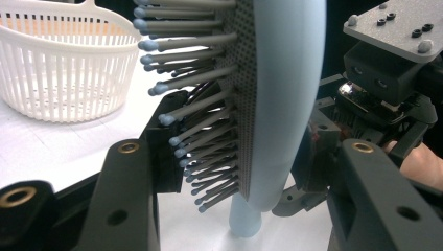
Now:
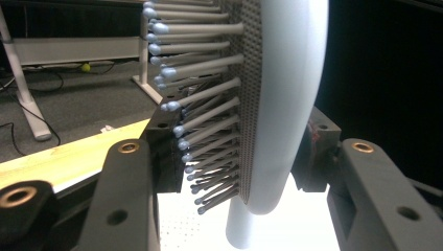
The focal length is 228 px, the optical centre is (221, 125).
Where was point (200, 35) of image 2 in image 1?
moved
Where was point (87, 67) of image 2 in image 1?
out of view
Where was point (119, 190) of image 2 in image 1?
on the gripper
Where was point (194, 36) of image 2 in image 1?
moved
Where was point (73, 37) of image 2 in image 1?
out of view
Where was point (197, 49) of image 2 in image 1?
moved
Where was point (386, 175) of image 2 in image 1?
on the gripper
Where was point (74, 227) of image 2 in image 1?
on the gripper
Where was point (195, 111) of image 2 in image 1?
moved
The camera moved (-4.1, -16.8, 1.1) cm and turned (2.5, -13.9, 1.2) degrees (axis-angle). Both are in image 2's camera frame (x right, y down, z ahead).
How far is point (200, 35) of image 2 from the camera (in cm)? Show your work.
In image 1: it moved, so can't triangulate
Estimated depth: about 7.0 cm
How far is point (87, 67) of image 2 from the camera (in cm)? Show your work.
In image 1: out of view, so can't triangulate
Estimated depth: about 175.2 cm
